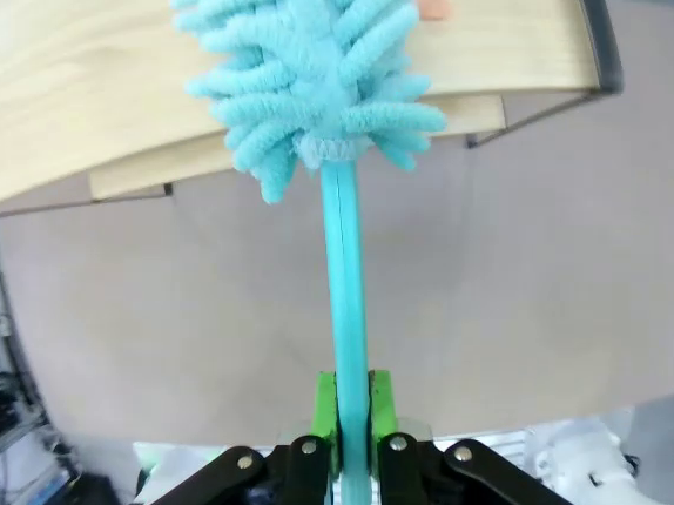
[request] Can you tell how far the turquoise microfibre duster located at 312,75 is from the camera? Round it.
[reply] Approximately 11 cm
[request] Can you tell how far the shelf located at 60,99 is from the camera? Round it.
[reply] Approximately 18 cm
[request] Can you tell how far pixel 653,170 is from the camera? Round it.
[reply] Approximately 46 cm
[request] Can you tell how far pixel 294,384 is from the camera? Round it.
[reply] Approximately 57 cm
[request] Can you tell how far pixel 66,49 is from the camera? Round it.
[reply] Approximately 18 cm
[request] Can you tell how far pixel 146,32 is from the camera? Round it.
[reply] Approximately 17 cm
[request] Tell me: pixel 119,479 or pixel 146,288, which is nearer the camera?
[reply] Pixel 146,288
